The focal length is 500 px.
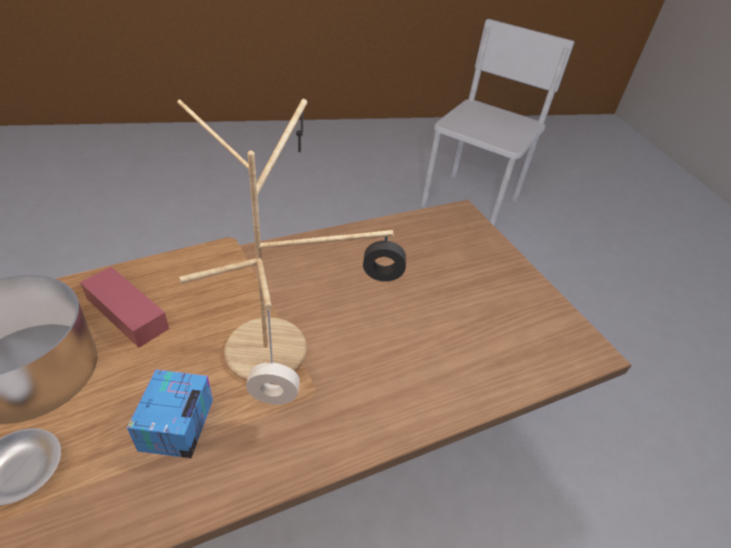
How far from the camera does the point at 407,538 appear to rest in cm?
143.2

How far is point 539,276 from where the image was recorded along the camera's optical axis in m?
1.079

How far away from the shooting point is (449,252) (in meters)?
1.113

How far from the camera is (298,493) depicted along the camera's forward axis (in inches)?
27.32

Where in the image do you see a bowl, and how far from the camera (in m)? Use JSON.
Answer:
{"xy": [26, 462], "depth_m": 0.689}

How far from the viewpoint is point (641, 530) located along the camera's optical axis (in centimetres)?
150.6

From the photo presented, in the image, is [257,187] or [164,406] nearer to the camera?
[257,187]

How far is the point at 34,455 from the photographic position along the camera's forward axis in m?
0.698

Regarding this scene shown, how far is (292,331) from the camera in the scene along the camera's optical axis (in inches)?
34.96

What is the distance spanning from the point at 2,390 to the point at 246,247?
50.2 cm

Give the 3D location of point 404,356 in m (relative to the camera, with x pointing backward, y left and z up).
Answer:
(-0.887, -0.069, -0.147)

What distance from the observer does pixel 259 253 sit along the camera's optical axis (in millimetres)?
713

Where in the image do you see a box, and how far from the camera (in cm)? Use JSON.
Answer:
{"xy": [171, 414], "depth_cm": 69.3}

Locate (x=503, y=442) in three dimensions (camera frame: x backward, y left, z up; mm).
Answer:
(-1683, -463, -568)

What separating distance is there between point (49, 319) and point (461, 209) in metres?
0.903

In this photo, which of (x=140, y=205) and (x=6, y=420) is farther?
(x=140, y=205)

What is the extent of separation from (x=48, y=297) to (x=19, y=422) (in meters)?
0.202

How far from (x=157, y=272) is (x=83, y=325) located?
0.235m

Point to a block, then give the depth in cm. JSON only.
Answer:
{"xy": [125, 306], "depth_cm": 86.0}

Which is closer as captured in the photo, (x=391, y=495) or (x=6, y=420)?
(x=6, y=420)
